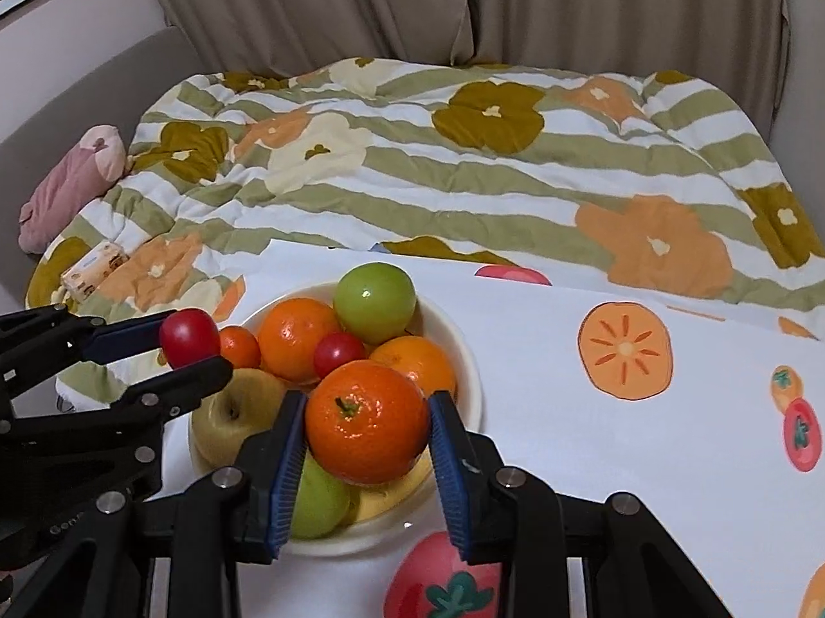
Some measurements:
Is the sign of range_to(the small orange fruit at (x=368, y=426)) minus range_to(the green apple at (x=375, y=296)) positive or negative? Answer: negative
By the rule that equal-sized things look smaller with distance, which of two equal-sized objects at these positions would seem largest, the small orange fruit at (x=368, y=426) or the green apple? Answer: the small orange fruit
